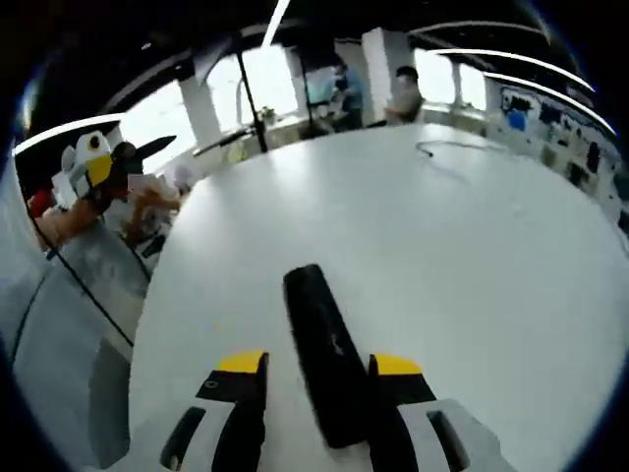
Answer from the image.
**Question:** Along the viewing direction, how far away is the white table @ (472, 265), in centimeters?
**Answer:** ~16.2cm

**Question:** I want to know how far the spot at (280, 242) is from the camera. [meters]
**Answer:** ~0.253m

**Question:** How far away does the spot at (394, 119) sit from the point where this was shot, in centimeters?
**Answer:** ~163.6cm

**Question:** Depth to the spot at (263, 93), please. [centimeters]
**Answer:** ~264.9cm

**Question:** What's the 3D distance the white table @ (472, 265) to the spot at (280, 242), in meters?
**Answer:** ~0.219m

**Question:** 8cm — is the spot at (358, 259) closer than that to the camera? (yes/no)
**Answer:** no

